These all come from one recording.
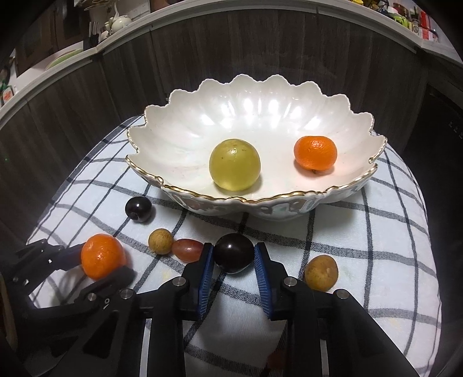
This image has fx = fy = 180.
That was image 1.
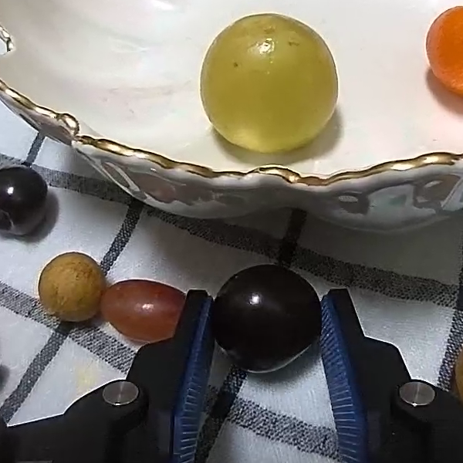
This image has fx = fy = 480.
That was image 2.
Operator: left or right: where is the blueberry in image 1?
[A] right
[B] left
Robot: [B]
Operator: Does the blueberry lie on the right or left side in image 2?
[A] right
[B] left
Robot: [B]
